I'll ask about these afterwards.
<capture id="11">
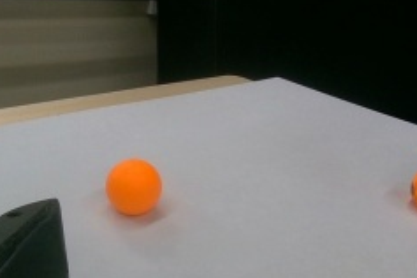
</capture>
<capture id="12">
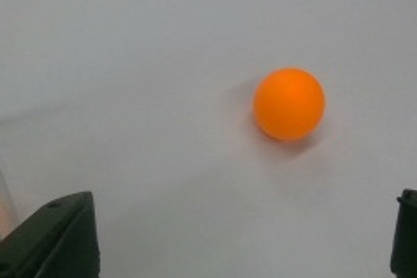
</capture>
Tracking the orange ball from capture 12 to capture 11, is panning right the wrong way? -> yes
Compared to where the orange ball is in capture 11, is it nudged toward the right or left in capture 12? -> right
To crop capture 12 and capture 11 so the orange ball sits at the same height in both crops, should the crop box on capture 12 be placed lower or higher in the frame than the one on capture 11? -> higher
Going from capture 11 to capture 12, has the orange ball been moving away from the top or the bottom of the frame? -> the bottom
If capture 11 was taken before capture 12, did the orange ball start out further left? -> yes
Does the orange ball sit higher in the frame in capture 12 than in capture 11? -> yes
